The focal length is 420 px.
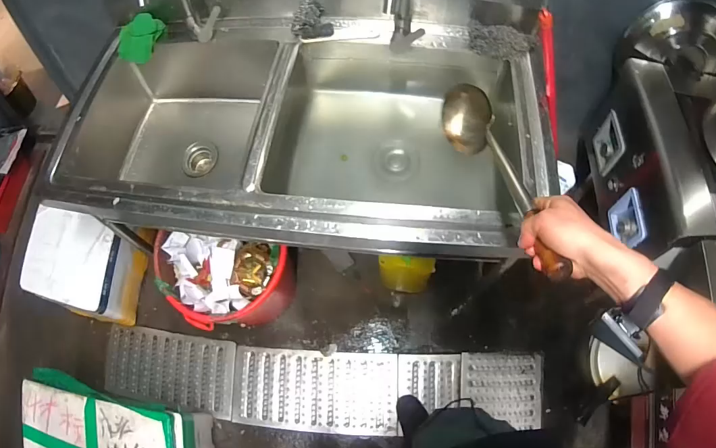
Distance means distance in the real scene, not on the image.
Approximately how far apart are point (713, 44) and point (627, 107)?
0.373m

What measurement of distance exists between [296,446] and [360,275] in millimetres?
686

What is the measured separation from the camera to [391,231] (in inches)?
28.80

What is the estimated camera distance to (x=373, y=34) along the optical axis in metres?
0.959

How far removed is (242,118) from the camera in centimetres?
116.2

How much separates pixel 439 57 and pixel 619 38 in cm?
51.2

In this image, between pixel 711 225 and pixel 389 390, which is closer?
pixel 711 225

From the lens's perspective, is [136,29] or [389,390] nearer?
[136,29]

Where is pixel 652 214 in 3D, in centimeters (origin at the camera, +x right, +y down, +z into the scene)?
(68.1, -0.9, 79.4)

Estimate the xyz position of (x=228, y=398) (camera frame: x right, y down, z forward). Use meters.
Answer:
(-0.482, 0.634, 1.367)

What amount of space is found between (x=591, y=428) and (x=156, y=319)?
1696 millimetres

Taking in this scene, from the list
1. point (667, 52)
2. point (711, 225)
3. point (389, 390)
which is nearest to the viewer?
point (711, 225)

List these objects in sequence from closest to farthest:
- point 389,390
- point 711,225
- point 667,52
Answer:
point 711,225
point 667,52
point 389,390

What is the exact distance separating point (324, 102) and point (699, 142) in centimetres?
97.2

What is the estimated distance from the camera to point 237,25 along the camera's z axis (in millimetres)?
962

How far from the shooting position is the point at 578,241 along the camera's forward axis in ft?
1.237

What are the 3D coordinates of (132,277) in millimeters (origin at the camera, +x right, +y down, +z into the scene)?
(-885, 222, 1447)

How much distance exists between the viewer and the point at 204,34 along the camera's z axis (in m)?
0.909

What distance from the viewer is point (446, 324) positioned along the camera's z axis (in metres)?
1.447

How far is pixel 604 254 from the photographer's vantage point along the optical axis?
359mm

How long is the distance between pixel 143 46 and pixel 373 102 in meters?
0.666

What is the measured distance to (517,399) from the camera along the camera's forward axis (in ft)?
4.303
